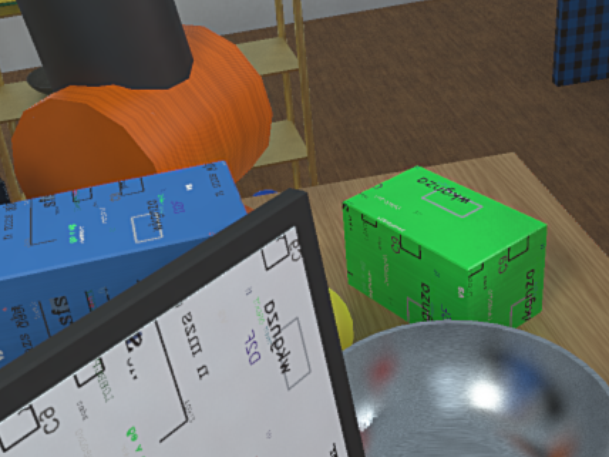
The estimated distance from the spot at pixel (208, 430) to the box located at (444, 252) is 248 millimeters.
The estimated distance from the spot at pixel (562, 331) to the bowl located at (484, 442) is 106 millimeters.
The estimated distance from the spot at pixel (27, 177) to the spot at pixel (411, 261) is 225 millimeters.
